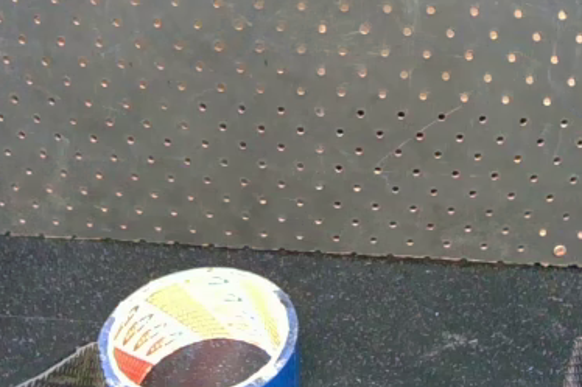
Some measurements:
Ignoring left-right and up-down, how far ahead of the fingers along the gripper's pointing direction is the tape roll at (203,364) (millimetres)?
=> roughly 128 mm
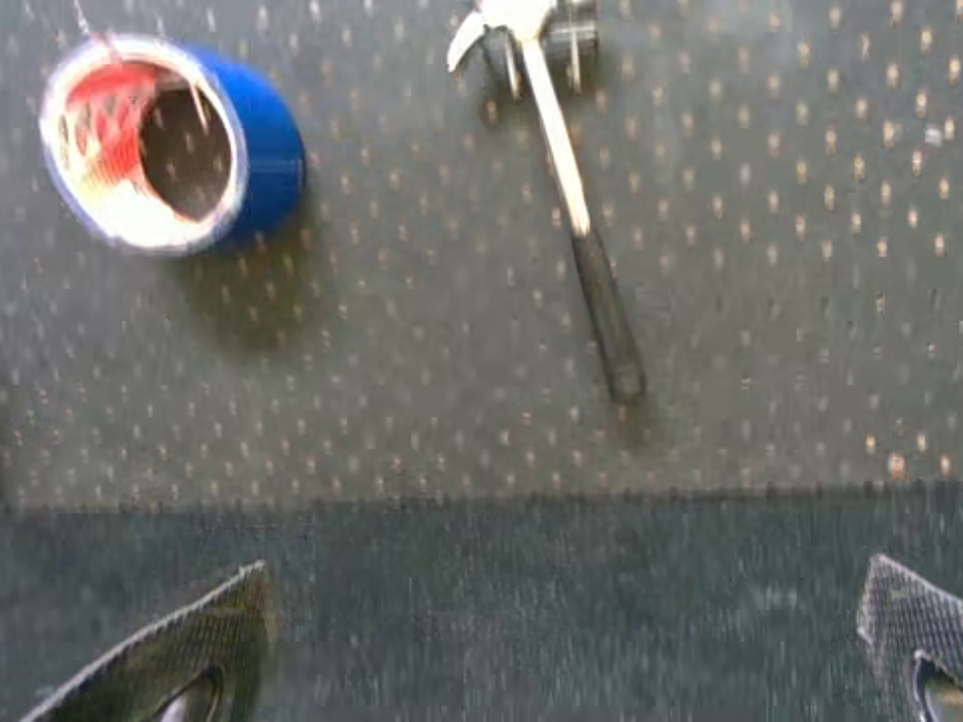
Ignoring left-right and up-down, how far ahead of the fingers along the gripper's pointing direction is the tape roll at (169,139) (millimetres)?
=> roughly 260 mm
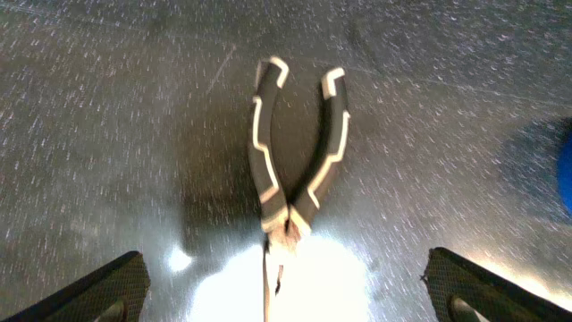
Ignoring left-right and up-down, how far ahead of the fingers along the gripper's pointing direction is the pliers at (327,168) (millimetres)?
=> roughly 75 mm
